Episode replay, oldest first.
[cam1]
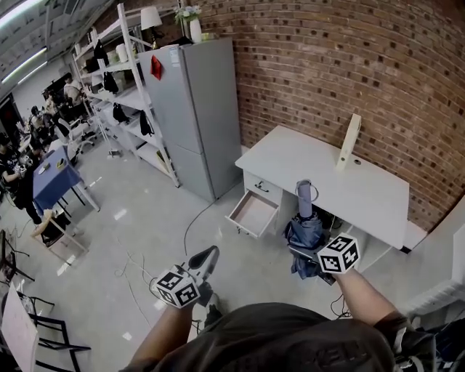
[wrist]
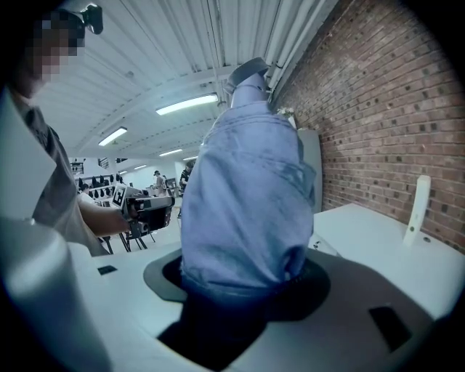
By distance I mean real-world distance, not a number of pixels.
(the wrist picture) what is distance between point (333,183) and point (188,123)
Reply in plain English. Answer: The 3D distance between point (333,183) and point (188,123) comes to 402.4 centimeters.
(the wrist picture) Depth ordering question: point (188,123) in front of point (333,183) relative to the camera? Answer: No
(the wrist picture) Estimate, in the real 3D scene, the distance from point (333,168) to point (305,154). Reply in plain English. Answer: The direct distance between point (333,168) and point (305,154) works out to 35.0 centimeters.
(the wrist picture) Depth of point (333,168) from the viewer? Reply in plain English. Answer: The photo places point (333,168) at a depth of 92.0 centimeters.
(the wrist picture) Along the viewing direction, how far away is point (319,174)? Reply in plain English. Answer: Point (319,174) appears at a camera distance of 105.5 centimeters.
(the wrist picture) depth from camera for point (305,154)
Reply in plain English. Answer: From the lens, point (305,154) is about 101.6 centimeters away.
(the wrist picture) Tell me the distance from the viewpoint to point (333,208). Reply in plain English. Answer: The z-distance from the camera to point (333,208) is 97.1 centimeters.
